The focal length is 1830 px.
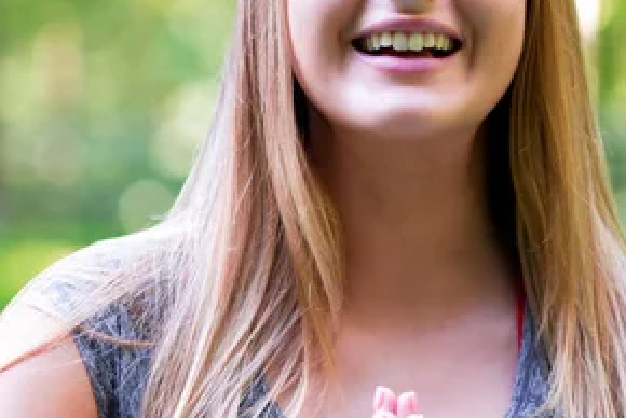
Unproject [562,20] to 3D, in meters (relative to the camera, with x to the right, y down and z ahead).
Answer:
(0.31, -0.24, 2.29)

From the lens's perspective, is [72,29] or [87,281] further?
[72,29]

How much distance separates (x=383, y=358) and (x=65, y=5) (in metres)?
22.8

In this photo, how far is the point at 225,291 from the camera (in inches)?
86.5

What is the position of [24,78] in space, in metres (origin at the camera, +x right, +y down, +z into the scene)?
(-5.47, -2.48, 34.79)

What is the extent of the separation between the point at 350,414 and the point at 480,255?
318 millimetres

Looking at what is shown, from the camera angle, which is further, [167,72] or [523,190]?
[167,72]

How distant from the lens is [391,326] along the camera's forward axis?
2.29 metres

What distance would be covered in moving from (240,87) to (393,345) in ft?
1.22

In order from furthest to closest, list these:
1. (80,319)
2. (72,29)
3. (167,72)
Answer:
(167,72) > (72,29) > (80,319)

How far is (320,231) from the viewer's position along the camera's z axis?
223 cm

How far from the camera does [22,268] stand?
480 inches

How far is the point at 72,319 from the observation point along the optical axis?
83.2 inches

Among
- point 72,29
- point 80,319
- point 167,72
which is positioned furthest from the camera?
point 167,72

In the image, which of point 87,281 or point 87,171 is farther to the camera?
point 87,171

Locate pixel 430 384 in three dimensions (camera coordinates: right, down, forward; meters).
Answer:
(0.14, 0.21, 2.21)

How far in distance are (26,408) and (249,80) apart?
50cm

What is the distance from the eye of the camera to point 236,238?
2.23 metres

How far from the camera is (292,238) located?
2226mm

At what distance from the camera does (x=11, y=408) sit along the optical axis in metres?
2.06

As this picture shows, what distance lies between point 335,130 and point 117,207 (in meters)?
25.6

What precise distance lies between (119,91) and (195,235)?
109 feet

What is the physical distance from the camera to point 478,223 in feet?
7.80
